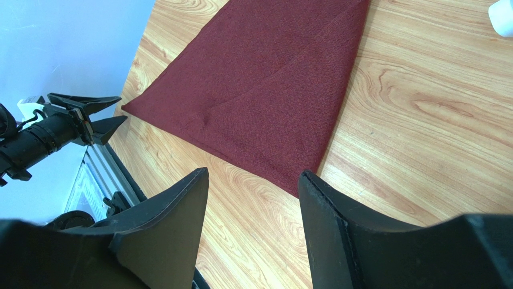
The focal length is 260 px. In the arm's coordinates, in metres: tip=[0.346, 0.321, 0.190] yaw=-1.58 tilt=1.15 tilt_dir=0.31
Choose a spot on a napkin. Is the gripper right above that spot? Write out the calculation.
Napkin: at (265, 90)
Where the gripper would land: (343, 179)
Error right in the picture ~ -0.097 m
Error up in the picture ~ 0.124 m
Picture right, in the arm's axes = (cos(yaw), sin(yaw)) = (cos(-1.58), sin(-1.58)) = (-0.009, -1.000)
Picture up, in the arm's axes = (-sin(yaw), cos(yaw)) = (1.000, -0.009)
Move = error right * picture right + error up * picture up = -0.097 * (-0.009, -1.000) + 0.124 * (1.000, -0.009) = (0.125, 0.096) m
Target = tip + move = (0.346, 0.321) + (0.125, 0.096) = (0.471, 0.417) m
Distance to move = sqrt(0.125**2 + 0.096**2) = 0.158 m
Lined up (within 0.02 m)? 0.158 >= 0.02, so no
